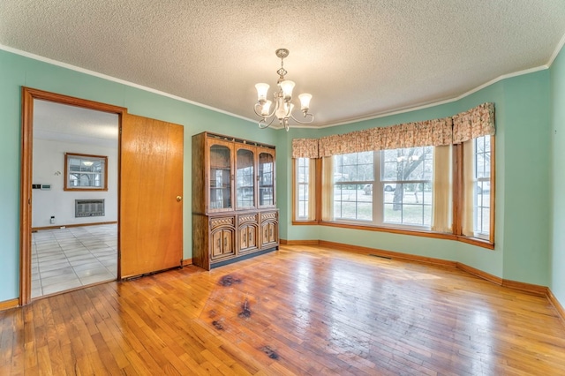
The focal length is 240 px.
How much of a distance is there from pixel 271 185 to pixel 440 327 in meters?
3.28

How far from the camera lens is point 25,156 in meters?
2.44

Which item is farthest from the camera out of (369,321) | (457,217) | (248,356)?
(457,217)

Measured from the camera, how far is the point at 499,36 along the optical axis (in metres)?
2.15

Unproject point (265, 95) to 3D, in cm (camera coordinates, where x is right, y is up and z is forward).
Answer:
(-17, 92, 238)

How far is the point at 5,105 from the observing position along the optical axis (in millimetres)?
2367

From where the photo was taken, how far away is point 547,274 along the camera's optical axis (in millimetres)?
2676

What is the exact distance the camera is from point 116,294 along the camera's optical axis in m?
2.71

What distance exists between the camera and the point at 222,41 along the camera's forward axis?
2.21 meters

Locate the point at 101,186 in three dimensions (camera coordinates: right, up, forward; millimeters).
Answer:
(-5766, 42, 7609)

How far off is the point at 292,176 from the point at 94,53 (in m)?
3.57

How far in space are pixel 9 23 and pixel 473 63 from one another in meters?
4.43

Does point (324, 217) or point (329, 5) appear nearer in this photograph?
point (329, 5)

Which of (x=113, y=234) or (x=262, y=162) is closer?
(x=262, y=162)

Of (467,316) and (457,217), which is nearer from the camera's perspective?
(467,316)

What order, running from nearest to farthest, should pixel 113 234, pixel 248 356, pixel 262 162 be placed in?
1. pixel 248 356
2. pixel 262 162
3. pixel 113 234

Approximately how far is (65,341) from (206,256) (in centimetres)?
176

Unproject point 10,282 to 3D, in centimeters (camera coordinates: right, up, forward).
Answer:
(-270, -94, 237)

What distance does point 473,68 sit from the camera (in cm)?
273

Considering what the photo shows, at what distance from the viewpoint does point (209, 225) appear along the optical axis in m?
3.53

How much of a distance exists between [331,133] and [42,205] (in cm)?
790

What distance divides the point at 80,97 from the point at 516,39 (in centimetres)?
453

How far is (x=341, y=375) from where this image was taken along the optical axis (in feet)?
5.05
